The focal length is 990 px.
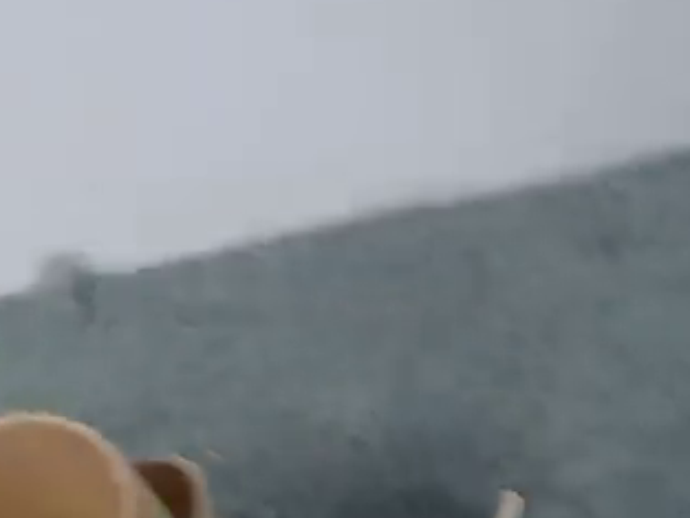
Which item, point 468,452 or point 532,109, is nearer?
point 468,452

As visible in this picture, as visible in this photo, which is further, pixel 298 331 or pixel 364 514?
pixel 298 331

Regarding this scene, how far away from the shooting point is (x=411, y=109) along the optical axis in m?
0.51

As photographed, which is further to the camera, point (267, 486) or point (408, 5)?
point (408, 5)

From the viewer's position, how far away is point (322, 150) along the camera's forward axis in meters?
0.53

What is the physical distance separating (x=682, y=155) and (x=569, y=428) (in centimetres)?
15.8

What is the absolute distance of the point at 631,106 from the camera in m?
0.51

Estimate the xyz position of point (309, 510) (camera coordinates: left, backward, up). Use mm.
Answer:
(14, -399, -102)

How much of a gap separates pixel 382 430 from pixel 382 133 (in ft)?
0.56

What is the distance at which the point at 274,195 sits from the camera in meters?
0.55

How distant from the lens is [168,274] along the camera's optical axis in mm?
527

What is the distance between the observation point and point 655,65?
49.7 cm

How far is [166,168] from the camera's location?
1.753ft

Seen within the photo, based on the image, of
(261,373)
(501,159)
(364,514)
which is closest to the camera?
(364,514)

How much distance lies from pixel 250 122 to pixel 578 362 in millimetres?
207

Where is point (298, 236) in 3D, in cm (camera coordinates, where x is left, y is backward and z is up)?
(2.4, -51.4, 1.1)

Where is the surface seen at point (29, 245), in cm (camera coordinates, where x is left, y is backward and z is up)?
(18.3, -56.6, 0.9)

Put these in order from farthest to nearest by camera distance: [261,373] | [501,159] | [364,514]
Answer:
1. [501,159]
2. [261,373]
3. [364,514]

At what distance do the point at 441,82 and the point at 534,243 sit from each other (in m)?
0.09

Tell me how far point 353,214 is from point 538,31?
0.446ft

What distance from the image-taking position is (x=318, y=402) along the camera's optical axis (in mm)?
436

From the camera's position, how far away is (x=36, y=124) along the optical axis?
0.51 m

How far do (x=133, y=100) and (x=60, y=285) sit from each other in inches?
5.56
